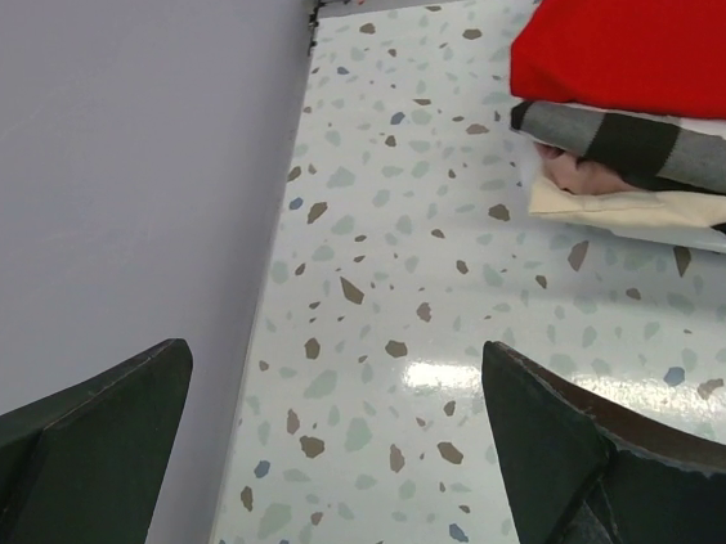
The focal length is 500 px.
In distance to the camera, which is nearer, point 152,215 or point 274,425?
point 152,215

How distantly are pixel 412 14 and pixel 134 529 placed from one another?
1.809ft

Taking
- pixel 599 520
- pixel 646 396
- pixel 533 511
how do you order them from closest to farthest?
pixel 599 520, pixel 533 511, pixel 646 396

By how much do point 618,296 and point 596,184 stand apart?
121 mm

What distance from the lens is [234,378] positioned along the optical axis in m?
0.48

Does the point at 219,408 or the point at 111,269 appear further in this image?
the point at 219,408

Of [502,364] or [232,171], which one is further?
[232,171]

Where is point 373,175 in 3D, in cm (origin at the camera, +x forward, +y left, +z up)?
(48.5, -1.0, 9.3)

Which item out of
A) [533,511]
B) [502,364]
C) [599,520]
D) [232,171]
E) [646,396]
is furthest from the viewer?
[232,171]

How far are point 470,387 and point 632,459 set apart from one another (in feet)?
1.11

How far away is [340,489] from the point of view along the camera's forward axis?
40.1 centimetres

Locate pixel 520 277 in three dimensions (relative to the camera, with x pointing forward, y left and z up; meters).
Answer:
(0.413, -0.130, -0.004)

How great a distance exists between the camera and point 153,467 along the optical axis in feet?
0.40

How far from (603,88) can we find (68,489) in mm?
320

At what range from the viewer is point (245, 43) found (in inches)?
19.33

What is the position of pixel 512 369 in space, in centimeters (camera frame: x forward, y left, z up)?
(12.0, -3.6, -2.3)

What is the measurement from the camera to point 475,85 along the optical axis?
1.590 ft

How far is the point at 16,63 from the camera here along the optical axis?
27.7 centimetres

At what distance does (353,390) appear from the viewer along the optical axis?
1.390ft

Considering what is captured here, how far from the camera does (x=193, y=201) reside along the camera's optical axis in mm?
429

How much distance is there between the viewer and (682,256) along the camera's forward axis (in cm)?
38.3

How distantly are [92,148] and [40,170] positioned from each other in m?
0.04

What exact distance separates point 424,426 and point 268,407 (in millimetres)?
138
